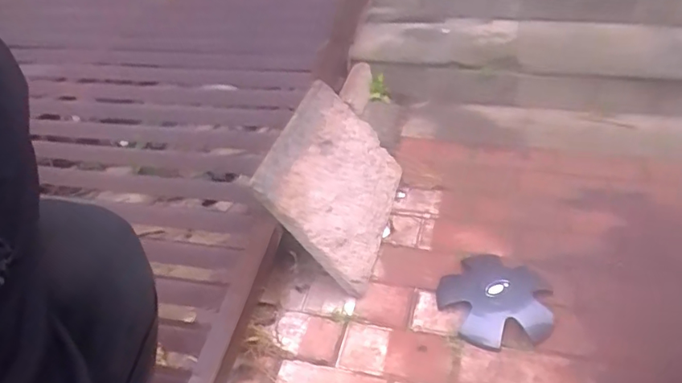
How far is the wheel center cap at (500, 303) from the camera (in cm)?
97.7
